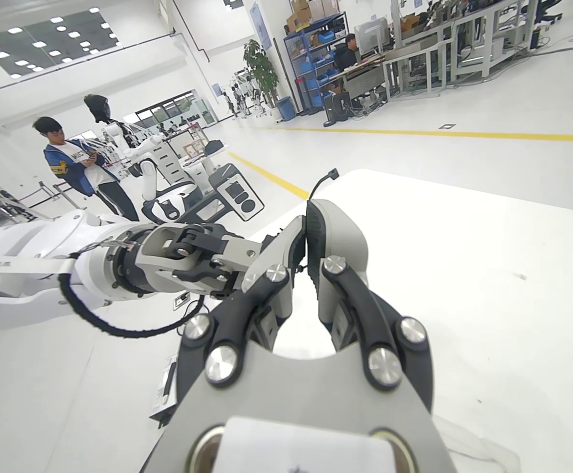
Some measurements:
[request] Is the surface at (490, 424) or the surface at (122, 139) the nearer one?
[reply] The surface at (490, 424).
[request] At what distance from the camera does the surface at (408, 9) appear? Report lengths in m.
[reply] Approx. 3.29 m.
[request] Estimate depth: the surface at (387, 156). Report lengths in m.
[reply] Approx. 2.06 m.
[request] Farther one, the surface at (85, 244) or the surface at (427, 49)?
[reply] The surface at (427, 49).
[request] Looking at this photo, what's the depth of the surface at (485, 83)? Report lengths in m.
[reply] Approx. 2.38 m.
